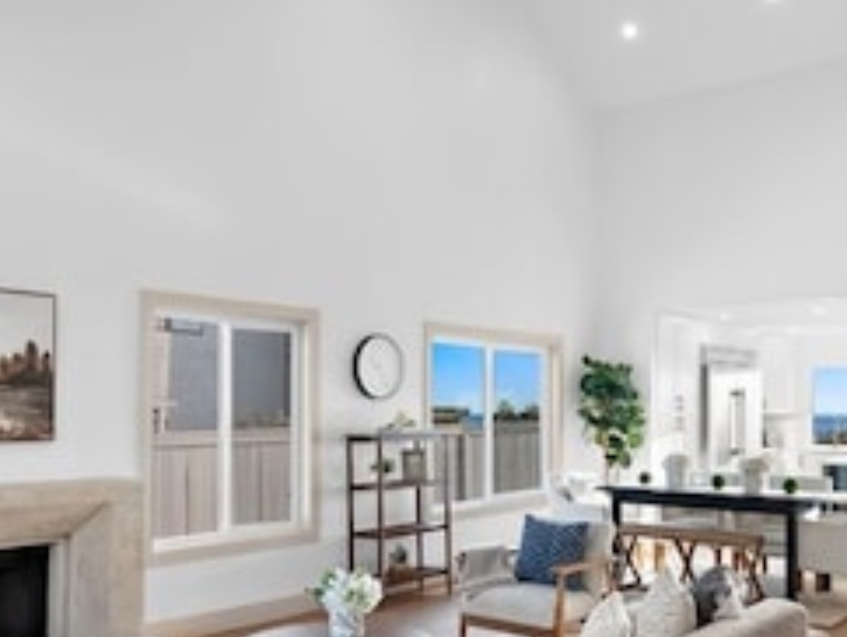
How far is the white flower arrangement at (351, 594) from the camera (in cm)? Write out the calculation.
Edge pixels: (309, 587), (382, 599)
Actual size ≈ 29.4 cm
Size in the image = √((382 − 309)² + (599 − 587)²) = 74 px
Focal length ≈ 930 px
Distance from the camera = focal length × actual size / size in the image = 930 × 29.4 / 74 = 369.5 cm
